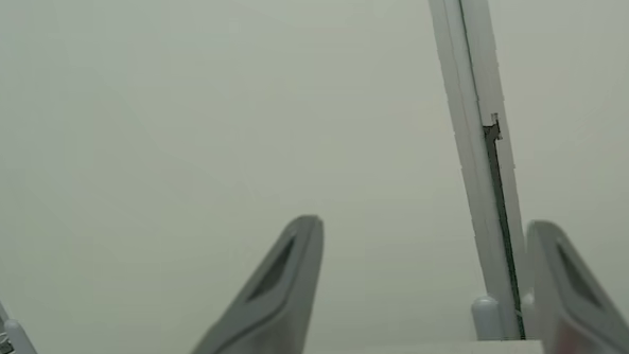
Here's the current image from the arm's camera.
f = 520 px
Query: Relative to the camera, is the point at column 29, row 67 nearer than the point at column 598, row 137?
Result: No
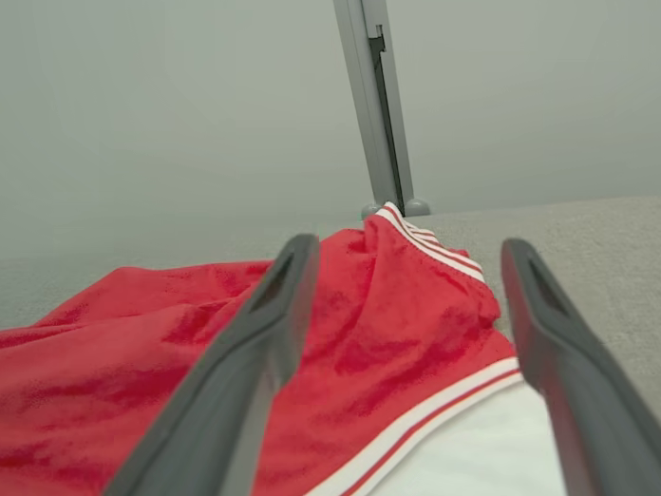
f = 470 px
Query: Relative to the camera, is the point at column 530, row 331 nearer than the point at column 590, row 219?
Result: Yes
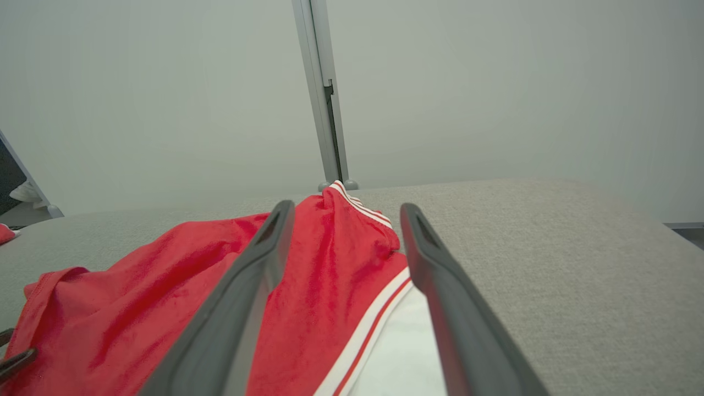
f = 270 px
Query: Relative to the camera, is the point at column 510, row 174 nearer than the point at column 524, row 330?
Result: No
